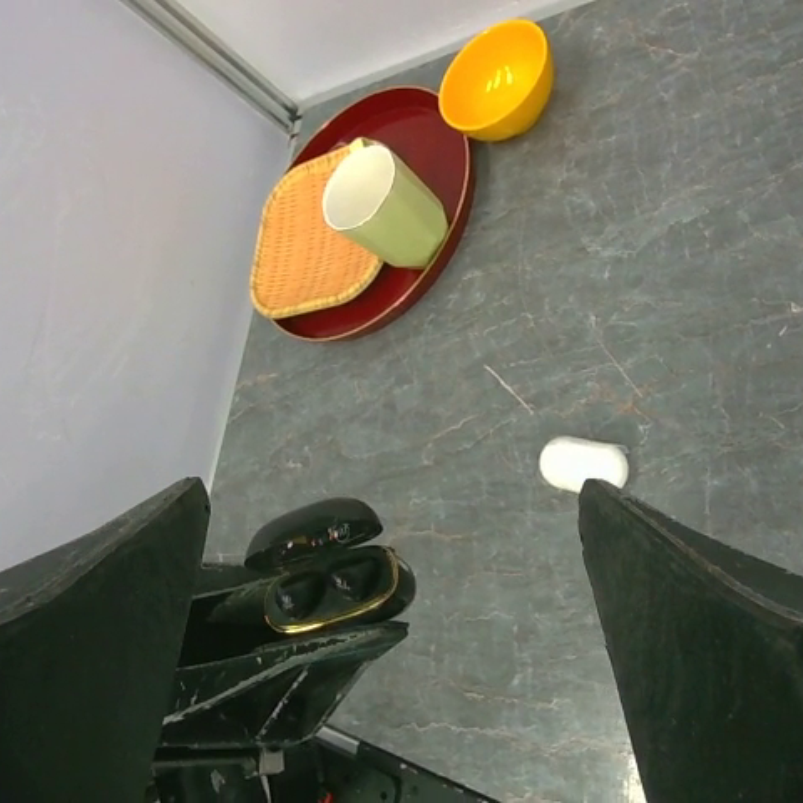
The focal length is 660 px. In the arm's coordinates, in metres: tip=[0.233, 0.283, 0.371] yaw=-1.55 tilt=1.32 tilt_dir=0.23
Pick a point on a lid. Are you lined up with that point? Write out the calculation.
Lid: at (342, 522)
Going straight down, the gripper lands at: (740, 599)
Gap right in the image ≈ -0.064 m
Gap up in the image ≈ 0.009 m
Image right, in the arm's axes = (cos(yaw), sin(yaw)) = (cos(-1.55), sin(-1.55)) = (0.021, -1.000)
Image up, in the arm's axes = (-sin(yaw), cos(yaw)) = (1.000, 0.021)
Move = gap right * image right + gap up * image up = -0.064 * (0.021, -1.000) + 0.009 * (1.000, 0.021) = (0.008, 0.064) m
New position = tip + move = (0.233, 0.283) + (0.008, 0.064) = (0.241, 0.347) m
Length of the move = sqrt(0.008^2 + 0.064^2) = 0.064 m
Lined up (within 0.02 m)? 0.064 >= 0.02, so no
